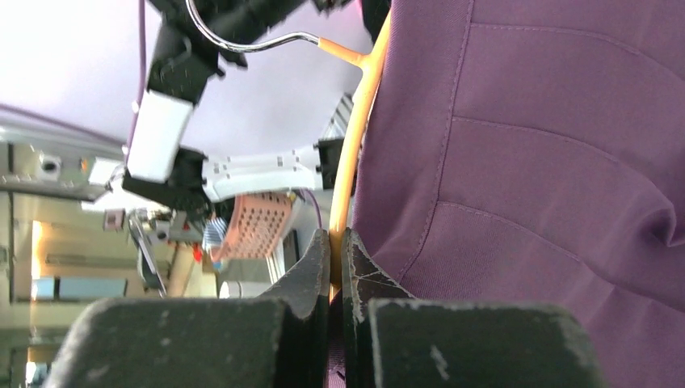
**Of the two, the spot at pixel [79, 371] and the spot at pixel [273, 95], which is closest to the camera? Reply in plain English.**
Looks like the spot at pixel [79, 371].

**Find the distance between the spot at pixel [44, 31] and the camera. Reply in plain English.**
23.3 inches.

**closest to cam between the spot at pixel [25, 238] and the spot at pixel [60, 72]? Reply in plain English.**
The spot at pixel [60, 72] is in front.

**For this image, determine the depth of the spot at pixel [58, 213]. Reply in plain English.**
Around 136.9 inches.

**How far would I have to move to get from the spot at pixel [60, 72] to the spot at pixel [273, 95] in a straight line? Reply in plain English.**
Roughly 15.8 inches in a straight line.

